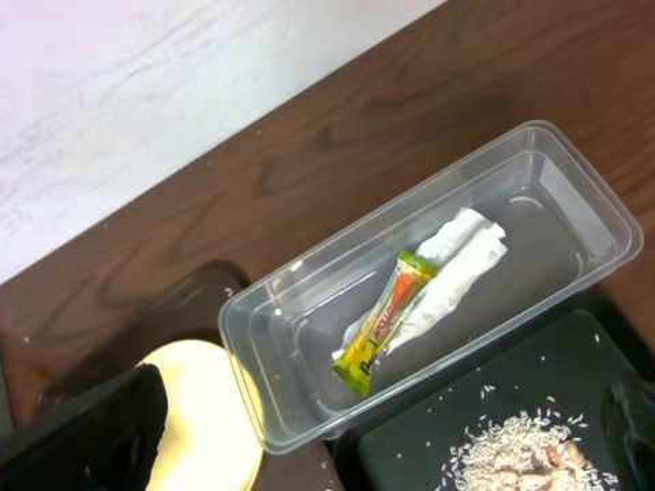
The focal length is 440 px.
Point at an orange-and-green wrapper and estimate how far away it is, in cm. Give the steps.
Position in the image: (414, 273)
Opposite edges: (348, 385), (419, 257)
Apparent size = √((419 − 348)² + (385 − 257)²) = 146 px
True size ≈ 13.5 cm
Distance = focal length × true size ÷ apparent size = 440 × 13.5 ÷ 146 = 40.7 cm
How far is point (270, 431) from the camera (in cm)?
33.5
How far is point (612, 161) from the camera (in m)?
0.428
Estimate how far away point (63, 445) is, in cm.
6.7
